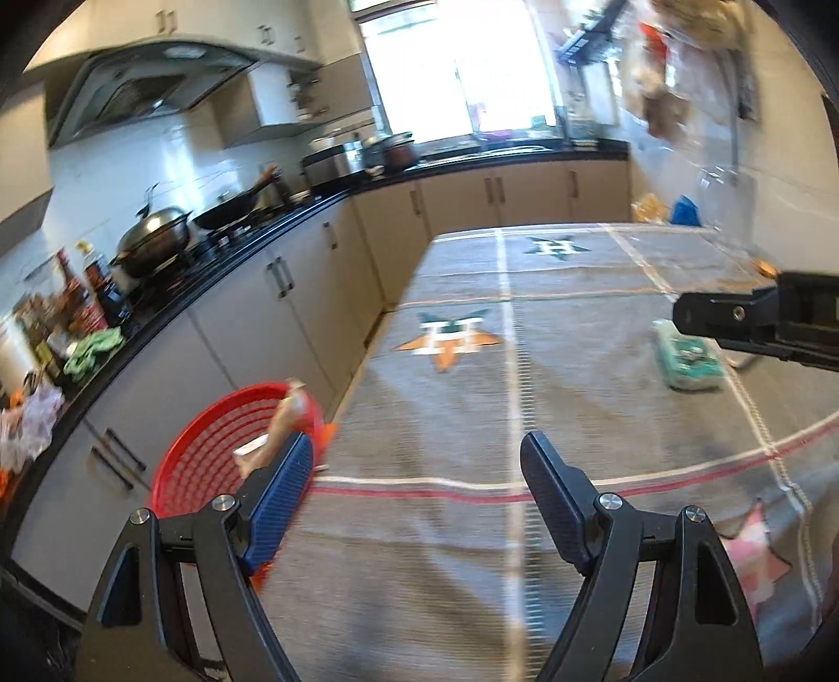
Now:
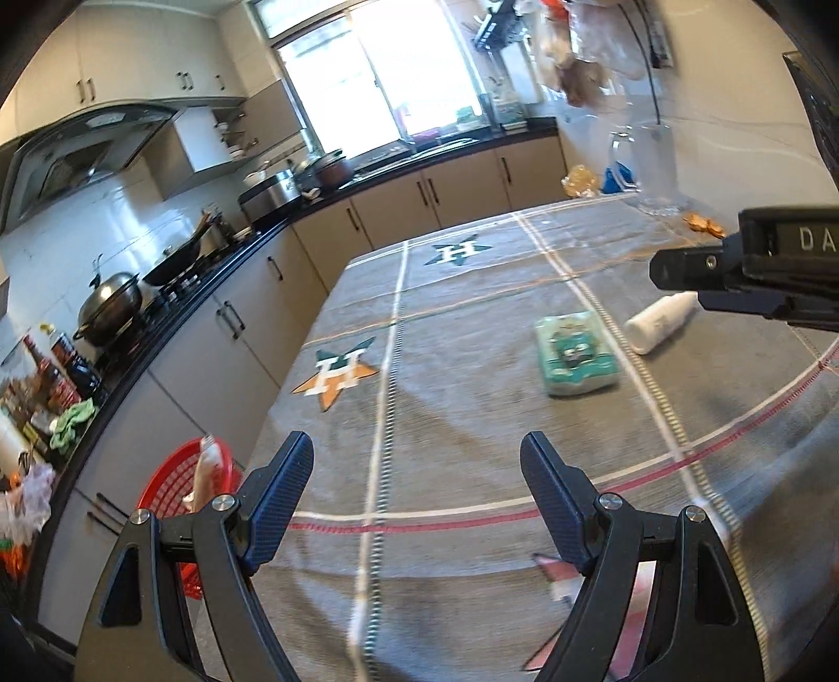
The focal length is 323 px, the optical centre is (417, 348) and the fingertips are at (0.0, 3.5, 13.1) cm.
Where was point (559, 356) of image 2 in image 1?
[680, 354]
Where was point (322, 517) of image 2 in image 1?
[457, 484]
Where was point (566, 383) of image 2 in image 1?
[688, 377]
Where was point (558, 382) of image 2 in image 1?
[682, 375]
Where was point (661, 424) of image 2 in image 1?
[754, 424]
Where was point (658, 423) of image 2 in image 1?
[751, 423]
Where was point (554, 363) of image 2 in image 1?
[677, 358]
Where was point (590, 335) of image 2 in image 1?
[701, 342]
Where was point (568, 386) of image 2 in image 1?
[689, 380]
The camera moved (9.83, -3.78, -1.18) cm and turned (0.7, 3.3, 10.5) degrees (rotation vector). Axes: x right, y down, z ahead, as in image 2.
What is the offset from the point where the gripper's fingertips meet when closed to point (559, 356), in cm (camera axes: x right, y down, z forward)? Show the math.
Match in image 1: (680, 354)
Lens distortion: too large to triangulate
Depth by eye ≈ 22.6 cm
Right of the camera ≈ 10.7 cm
Down from the camera ≈ 0.6 cm
From the fingertips = (right, down, depth) - fingertips = (10.7, 0.6, 22.6) - (0.0, 3.5, 13.1) = (10.7, -2.9, 9.5) cm
Between the fingers? no
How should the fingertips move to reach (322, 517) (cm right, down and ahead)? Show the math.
Match in image 1: (457, 484)
Lens distortion: too large to triangulate
Depth by eye ≈ 20.1 cm
Right of the camera ≈ -6.8 cm
Down from the camera ≈ 12.0 cm
From the fingertips = (right, down, depth) - fingertips = (-6.8, 12.0, 20.1) - (0.0, 3.5, 13.1) = (-6.8, 8.5, 7.0) cm
Between the fingers? no
